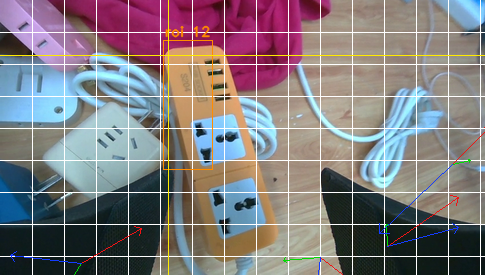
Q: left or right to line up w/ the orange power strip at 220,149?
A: Left
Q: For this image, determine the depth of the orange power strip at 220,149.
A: 17.4 cm
